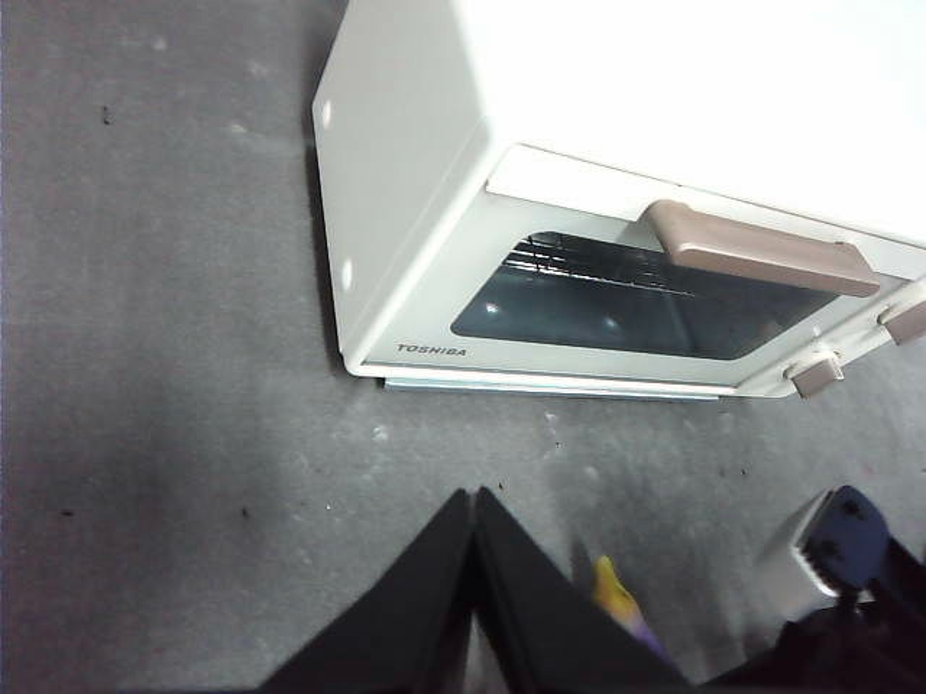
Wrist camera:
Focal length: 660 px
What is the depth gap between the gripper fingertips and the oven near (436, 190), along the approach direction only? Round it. around 6 inches
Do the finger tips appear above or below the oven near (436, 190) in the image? below
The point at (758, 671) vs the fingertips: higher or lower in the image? lower
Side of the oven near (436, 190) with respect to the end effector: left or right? left
